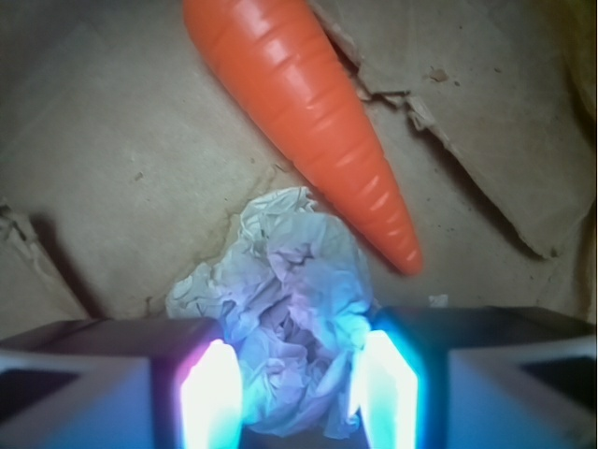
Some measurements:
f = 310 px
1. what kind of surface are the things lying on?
they're on a brownish, torn surface that looks like cardboard or brown paper.
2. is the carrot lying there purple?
no, it's orange
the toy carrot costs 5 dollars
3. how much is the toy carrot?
the toy carrot costs 5 dollars.
4. Which object has the greater depth, the spot at pixel [519, 199] or the carrot at [308, 122]?
The spot at pixel [519, 199].
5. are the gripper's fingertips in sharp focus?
no, they're blurry
